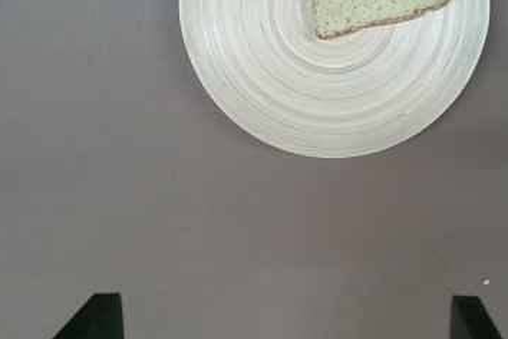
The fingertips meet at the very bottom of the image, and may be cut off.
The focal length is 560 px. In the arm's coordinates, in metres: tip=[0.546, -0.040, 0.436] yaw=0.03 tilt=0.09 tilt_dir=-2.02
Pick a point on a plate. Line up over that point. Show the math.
Plate: at (347, 96)
Spot straight below the gripper: (329, 108)
Gap right in the picture ≈ 0.019 m
Gap up in the picture ≈ 0.012 m
Picture right, in the arm's axes = (cos(yaw), sin(yaw)) = (cos(0.03), sin(0.03)) = (1.000, 0.030)
Picture up, in the arm's axes = (-sin(yaw), cos(yaw)) = (-0.030, 1.000)
Move = gap right × picture right + gap up × picture up = 0.019 × (1.000, 0.030) + 0.012 × (-0.030, 1.000) = (0.019, 0.013) m
Goal = tip + move = (0.546, -0.040) + (0.019, 0.013) = (0.565, -0.027) m
Length of the move = √(0.019² + 0.013²) = 0.023 m
Lined up to begin with (within 0.02 m)? 0.023 ≥ 0.02, so no
